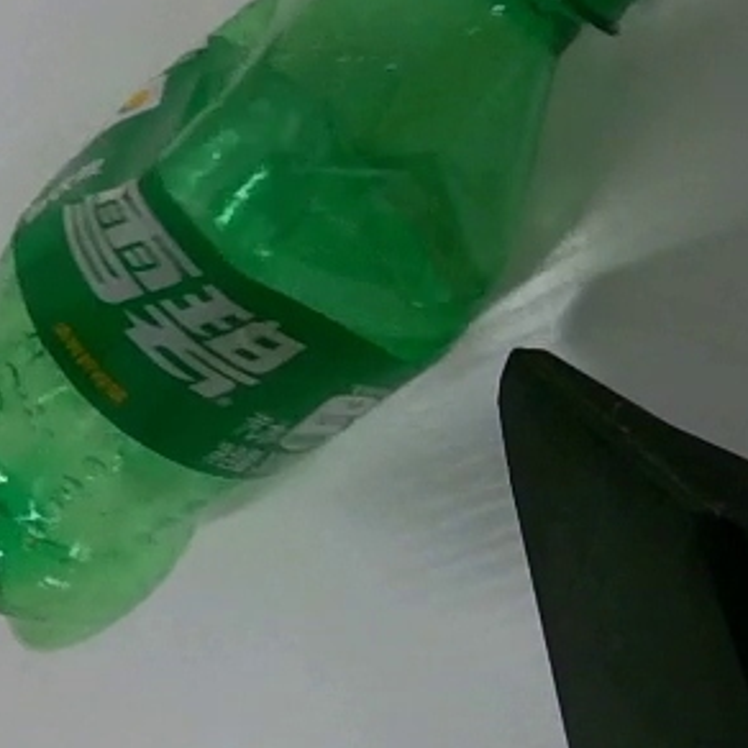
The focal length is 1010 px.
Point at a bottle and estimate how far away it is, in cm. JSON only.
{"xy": [283, 229], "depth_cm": 12.8}
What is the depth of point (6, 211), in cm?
22.3
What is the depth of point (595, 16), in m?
0.133
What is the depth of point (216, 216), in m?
0.129
